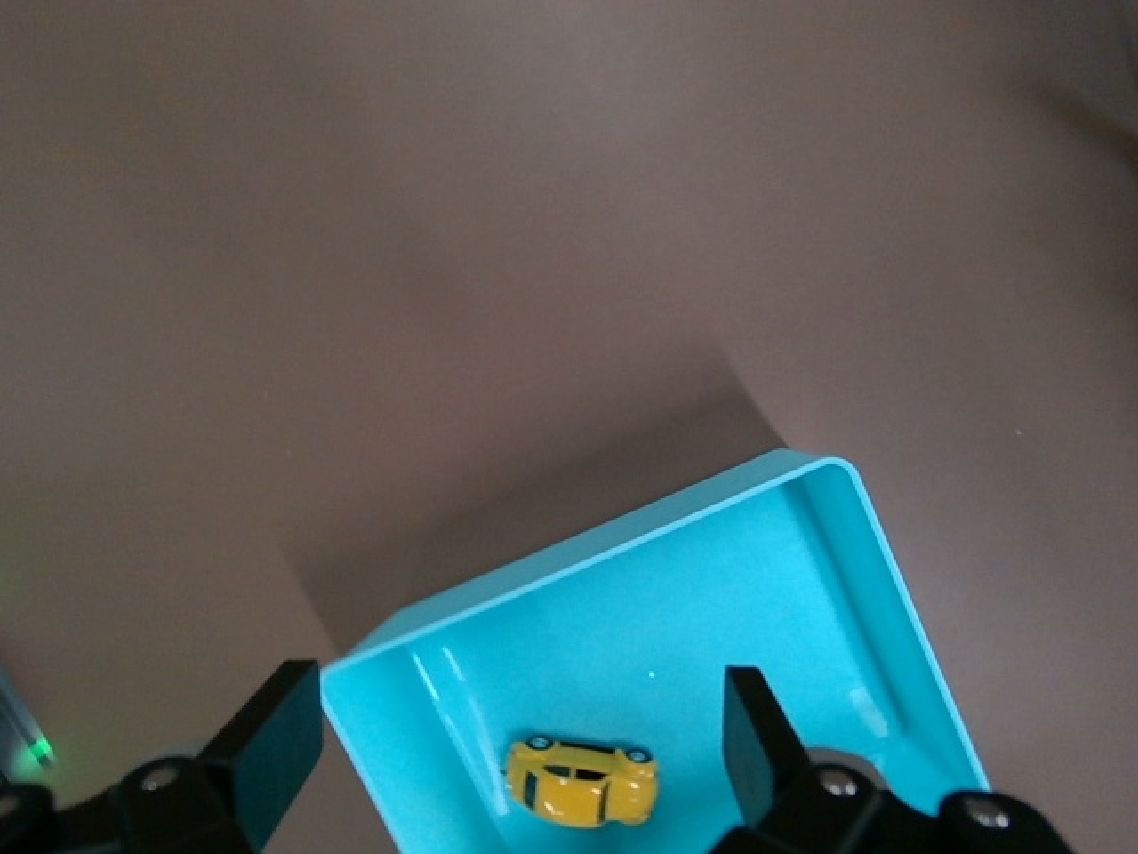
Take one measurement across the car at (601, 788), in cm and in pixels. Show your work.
Actual size ≈ 10.3 cm
Opposite edges: (506, 775), (656, 796)
Apparent size = √((656 − 506)² + (796 − 775)²) = 151 px
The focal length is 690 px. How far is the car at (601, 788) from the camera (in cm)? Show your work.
Depth = focal length × actual size ÷ apparent size = 690 × 10.3 ÷ 151 = 47.1 cm
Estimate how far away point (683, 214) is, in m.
0.44
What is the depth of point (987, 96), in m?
0.42
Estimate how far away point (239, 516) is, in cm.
48.3
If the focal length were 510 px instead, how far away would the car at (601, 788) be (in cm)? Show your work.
Depth = focal length × actual size ÷ apparent size = 510 × 10.3 ÷ 151 = 34.8 cm
